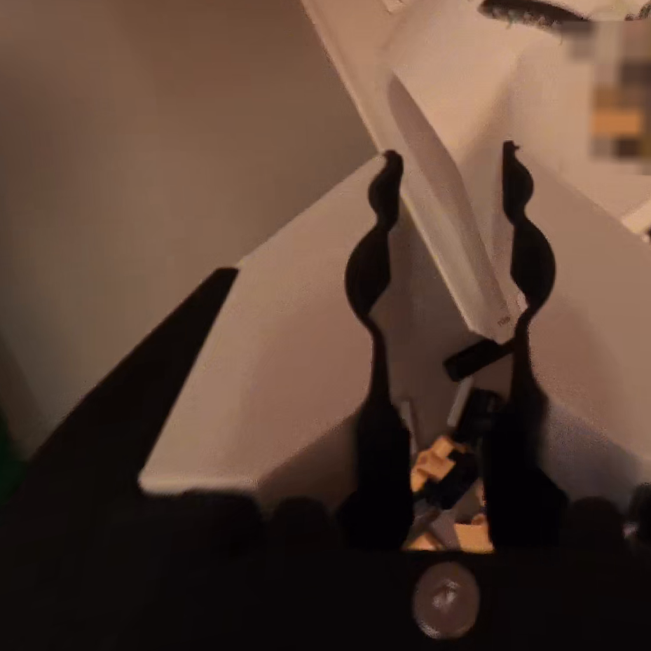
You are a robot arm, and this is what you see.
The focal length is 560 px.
- Camera distance of the point at (276, 607)? In cm, please. Answer in a sentence.
- The point at (276, 607) sits 5.8 centimeters from the camera.
- Now find how far the point at (137, 628) is from the grey table at (78, 44). In cm, please. Answer in a sentence.
- The point at (137, 628) lies at a distance from the grey table at (78, 44) of about 18.7 centimeters.
- Give the depth of the grey table at (78, 44) relative to the camera. In cm, please. Answer in a sentence.
- The camera sees the grey table at (78, 44) at a depth of 19.1 centimeters.
- Depth to the point at (206, 100), please. In cm, please. Answer in a sentence.
- The depth of the point at (206, 100) is 19.7 centimeters.
- So how far away from us is the point at (558, 378) in this picture? In cm, please. Answer in a sentence.
- The camera is separated from the point at (558, 378) by 7.3 centimeters.
